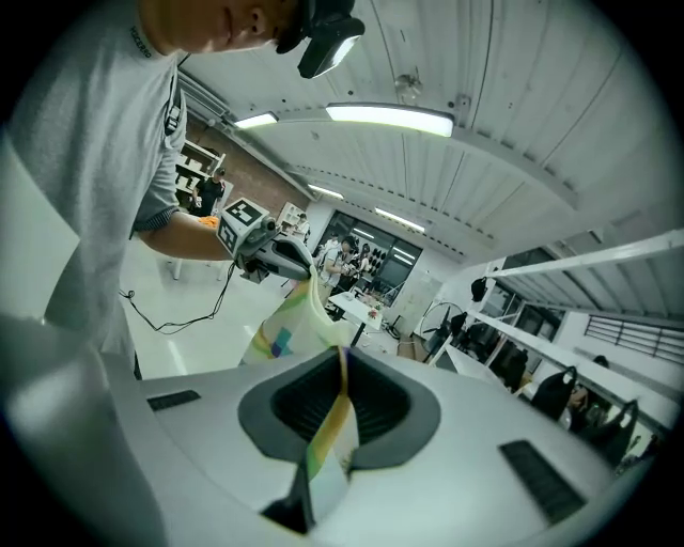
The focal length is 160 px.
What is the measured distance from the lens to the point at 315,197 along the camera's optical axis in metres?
4.216

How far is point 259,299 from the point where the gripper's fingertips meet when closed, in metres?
3.174

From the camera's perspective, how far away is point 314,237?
4828mm

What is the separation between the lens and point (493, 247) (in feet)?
7.717

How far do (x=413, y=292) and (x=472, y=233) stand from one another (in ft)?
7.260

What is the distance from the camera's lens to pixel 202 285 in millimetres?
2142

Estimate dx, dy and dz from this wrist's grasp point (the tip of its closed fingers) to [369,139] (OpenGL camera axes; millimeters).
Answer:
(298, 1640, -1517)

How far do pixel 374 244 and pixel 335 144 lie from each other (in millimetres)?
3003

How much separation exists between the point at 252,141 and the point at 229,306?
331.2 centimetres

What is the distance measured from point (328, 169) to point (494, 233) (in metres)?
3.103

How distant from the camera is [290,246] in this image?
0.303 m

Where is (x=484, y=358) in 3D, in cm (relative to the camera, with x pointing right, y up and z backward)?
(404.9, -254.5, -347.4)

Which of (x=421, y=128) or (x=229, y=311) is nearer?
(x=421, y=128)

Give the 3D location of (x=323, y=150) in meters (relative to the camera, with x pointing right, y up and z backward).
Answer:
(-0.344, 1.913, -2.199)

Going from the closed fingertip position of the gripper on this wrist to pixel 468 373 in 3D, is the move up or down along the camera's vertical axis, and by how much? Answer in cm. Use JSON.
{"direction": "down", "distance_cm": 70.1}

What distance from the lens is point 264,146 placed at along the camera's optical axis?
2.670 m

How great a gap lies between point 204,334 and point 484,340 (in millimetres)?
6012

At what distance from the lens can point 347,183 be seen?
299.0 cm

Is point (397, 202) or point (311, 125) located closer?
point (311, 125)

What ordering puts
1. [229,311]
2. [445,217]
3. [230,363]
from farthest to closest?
[445,217] > [229,311] > [230,363]

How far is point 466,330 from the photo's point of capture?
12.445 feet

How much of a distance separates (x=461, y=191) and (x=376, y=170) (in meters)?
1.239

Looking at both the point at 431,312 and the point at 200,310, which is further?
the point at 431,312

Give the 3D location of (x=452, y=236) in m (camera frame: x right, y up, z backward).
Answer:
(2.222, 0.709, -2.952)

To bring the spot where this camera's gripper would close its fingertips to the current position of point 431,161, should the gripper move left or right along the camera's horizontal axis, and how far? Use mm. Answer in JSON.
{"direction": "right", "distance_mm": 996}

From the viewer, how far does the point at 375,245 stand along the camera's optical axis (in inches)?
181.11

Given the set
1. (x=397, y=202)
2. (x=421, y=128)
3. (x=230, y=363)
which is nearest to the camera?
(x=421, y=128)
